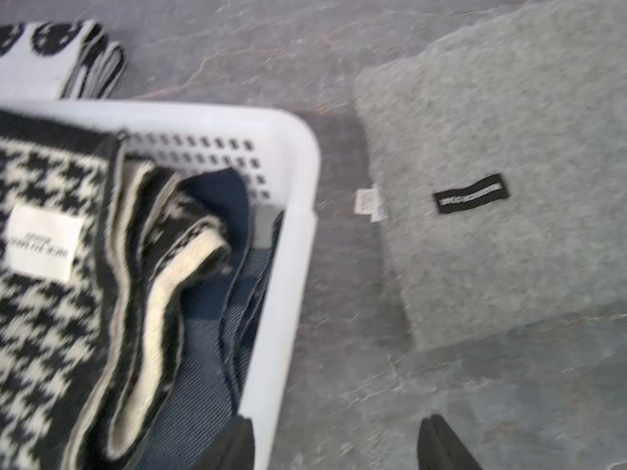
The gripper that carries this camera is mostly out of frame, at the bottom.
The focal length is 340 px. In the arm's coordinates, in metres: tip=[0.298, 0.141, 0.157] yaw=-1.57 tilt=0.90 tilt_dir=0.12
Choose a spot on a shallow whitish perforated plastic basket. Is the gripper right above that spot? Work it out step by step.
Shallow whitish perforated plastic basket: at (198, 138)
Spot straight below the gripper: (368, 427)
Offset right in the image: about -0.101 m
Offset up in the image: about 0.161 m
Image right, in the arm's axes = (cos(yaw), sin(yaw)) = (cos(-1.57), sin(-1.57)) = (0.001, -1.000)
Image up, in the arm's axes = (-sin(yaw), cos(yaw)) = (1.000, 0.001)
Move = offset right * image right + offset up * image up = -0.101 * (0.001, -1.000) + 0.161 * (1.000, 0.001) = (0.161, 0.101) m
New position = tip + move = (0.298, 0.141) + (0.161, 0.101) = (0.459, 0.242) m
Length of the move = sqrt(0.161^2 + 0.101^2) = 0.190 m
Lined up (within 0.02 m)? 0.190 >= 0.02, so no
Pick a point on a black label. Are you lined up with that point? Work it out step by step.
Black label: at (461, 199)
Spot straight below the gripper: (368, 427)
Offset right in the image: about 0.076 m
Offset up in the image: about 0.143 m
Image right, in the arm's axes = (cos(yaw), sin(yaw)) = (cos(-1.57), sin(-1.57)) = (0.001, -1.000)
Image up, in the arm's axes = (-sin(yaw), cos(yaw)) = (1.000, 0.001)
Move = offset right * image right + offset up * image up = 0.076 * (0.001, -1.000) + 0.143 * (1.000, 0.001) = (0.143, -0.076) m
New position = tip + move = (0.298, 0.141) + (0.143, -0.076) = (0.441, 0.065) m
Length of the move = sqrt(0.143^2 + (-0.076)^2) = 0.162 m
Lined up (within 0.02 m)? 0.162 >= 0.02, so no
